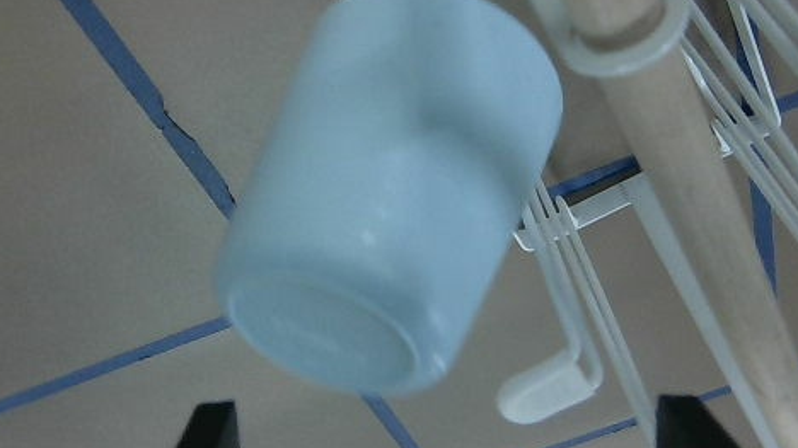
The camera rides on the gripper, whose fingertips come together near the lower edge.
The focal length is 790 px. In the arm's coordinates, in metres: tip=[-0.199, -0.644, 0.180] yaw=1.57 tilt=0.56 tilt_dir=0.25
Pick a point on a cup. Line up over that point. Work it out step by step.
Cup: pixel (399, 169)
Spot straight below the gripper: (342, 18)
Offset right in the picture ≈ -0.007 m (measured in the arm's xy plane; from this camera angle, the point appears right of the landing spot)
Offset up in the picture ≈ 0.059 m (measured in the arm's xy plane; from this camera angle, the point appears below the landing spot)
Picture right, in the arm's axes = (cos(yaw), sin(yaw)) = (cos(1.57), sin(1.57)) = (0.001, 1.000)
Picture up, in the arm's axes = (-sin(yaw), cos(yaw)) = (-1.000, 0.001)
Move = offset right × picture right + offset up × picture up = -0.007 × (0.001, 1.000) + 0.059 × (-1.000, 0.001) = (-0.059, -0.007) m
New position = tip + move = (-0.199, -0.644) + (-0.059, -0.007) = (-0.258, -0.651) m
Length of the move = √((-0.059)² + (-0.007)²) = 0.059 m
Lined up to begin with (within 0.02 m)? 0.059 ≥ 0.02, so no
